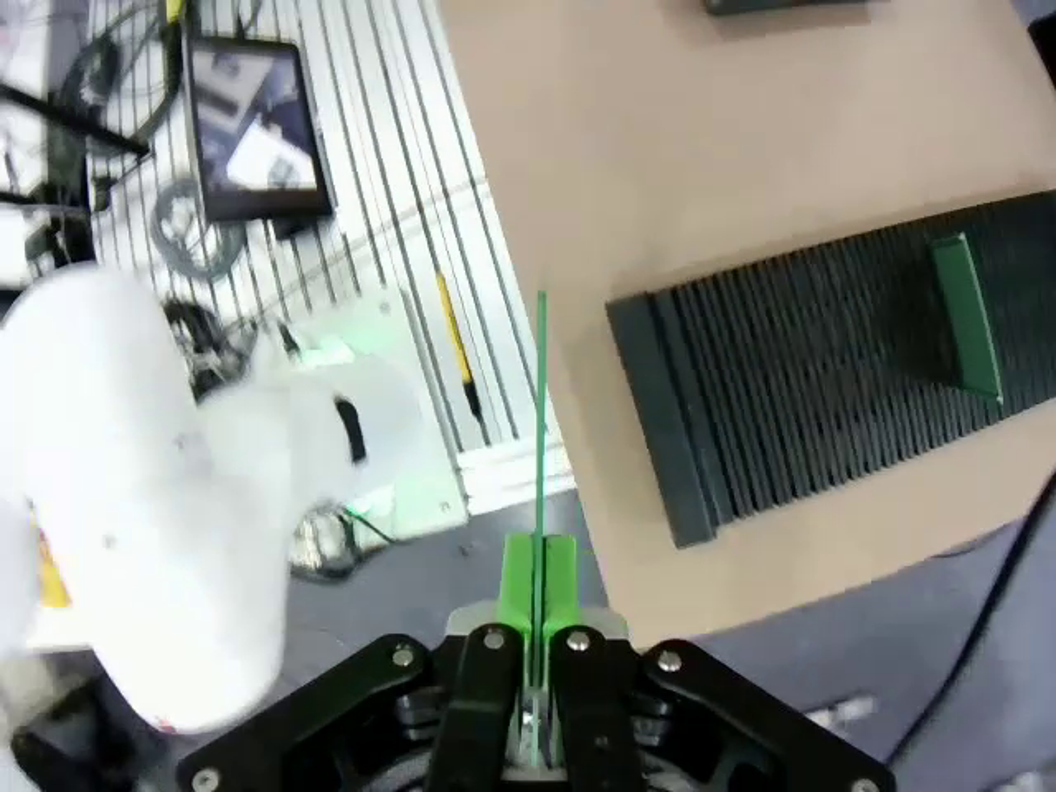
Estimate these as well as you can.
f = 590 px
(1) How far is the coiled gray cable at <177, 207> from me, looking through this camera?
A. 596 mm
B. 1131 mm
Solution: A.
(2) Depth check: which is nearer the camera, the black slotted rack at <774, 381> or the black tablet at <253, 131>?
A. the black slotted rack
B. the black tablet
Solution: A.
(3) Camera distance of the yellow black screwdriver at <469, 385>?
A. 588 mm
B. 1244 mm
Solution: A.
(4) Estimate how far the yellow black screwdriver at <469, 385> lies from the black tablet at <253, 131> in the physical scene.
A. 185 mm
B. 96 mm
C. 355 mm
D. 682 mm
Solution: C.
